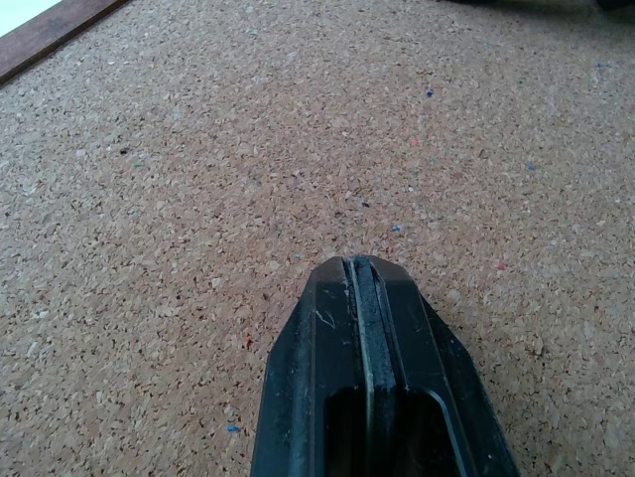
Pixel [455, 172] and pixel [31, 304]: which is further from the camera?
pixel [455, 172]
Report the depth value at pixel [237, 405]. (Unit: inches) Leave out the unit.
3.6
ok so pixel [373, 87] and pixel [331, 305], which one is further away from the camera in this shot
pixel [373, 87]
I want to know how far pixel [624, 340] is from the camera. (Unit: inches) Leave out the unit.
4.0
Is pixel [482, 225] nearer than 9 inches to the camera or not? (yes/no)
Yes
